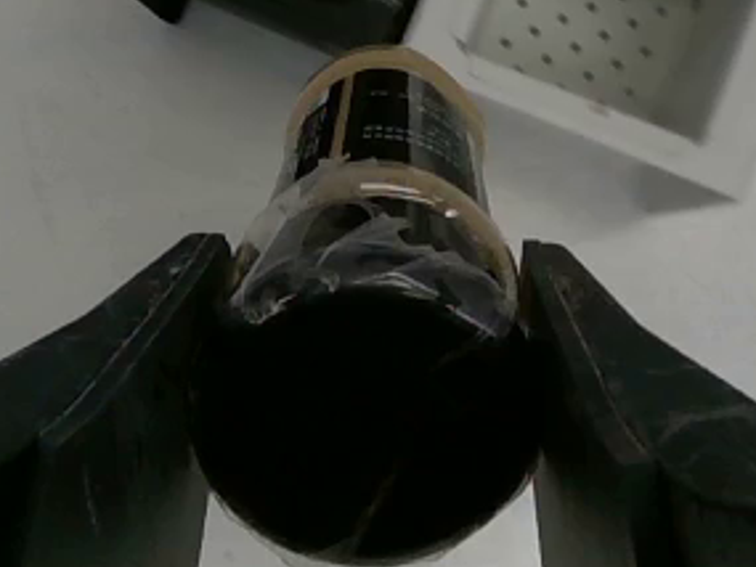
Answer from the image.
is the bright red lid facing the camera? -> it's black, not red
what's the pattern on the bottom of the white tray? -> rows of small dark holes
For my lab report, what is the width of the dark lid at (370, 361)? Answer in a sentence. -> Edge to edge, the dark lid at (370, 361) spans 0.039 meters.
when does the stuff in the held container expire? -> Can't tell its expiry date from this photo.
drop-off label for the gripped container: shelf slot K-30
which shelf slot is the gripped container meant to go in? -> It goes in shelf slot K-30.
